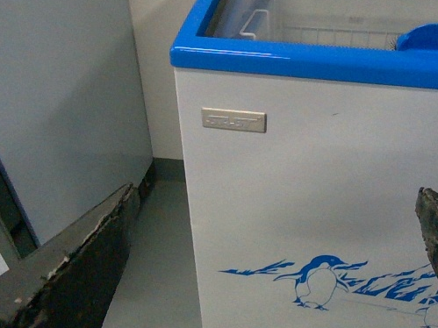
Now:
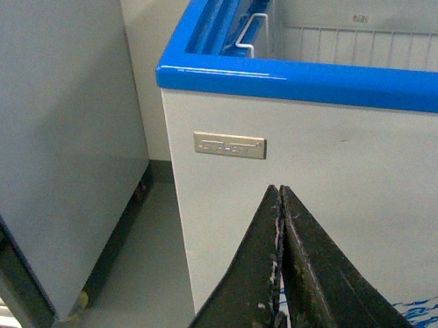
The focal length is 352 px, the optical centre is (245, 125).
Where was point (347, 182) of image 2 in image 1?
[339, 154]
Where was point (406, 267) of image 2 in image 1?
[394, 236]
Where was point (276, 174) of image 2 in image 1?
[274, 146]
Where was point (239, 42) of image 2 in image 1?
[242, 31]
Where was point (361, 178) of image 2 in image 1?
[351, 150]
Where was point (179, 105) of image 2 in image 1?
[190, 83]
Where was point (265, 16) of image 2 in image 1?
[266, 12]
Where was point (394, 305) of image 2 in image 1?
[383, 276]
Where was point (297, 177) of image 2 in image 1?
[292, 149]
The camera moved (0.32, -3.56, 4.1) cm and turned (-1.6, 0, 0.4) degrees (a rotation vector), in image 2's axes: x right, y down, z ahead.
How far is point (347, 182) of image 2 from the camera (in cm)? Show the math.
In image 1: (339, 154)
Lens distortion: small
Without the rotation = (339, 154) rotated by (1.6, 0, -0.4) degrees = (339, 143)
Shift in y = 143 - 182 = -39 px
Pixels from centre = 143 - 125 = 18 px
Depth = (focal length × move down - pixels from centre × move ahead) / shift = (352 × (-3.56) - 18 × 4.1) / (-39) = (-1253.12 - 73.8) / (-39) = -1326.92 / (-39) = 34.0 cm
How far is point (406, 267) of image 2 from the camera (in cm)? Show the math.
In image 1: (394, 236)
Lens distortion: small
Without the rotation = (394, 236) rotated by (1.6, 0, -0.4) degrees = (393, 224)
Shift in y = 224 - 267 = -43 px
Pixels from centre = 224 - 125 = 99 px
Depth = (focal length × move down - pixels from centre × move ahead) / shift = (352 × (-3.56) - 99 × 4.1) / (-43) = (-1253.12 - 405.9) / (-43) = -1659.02 / (-43) = 38.6 cm
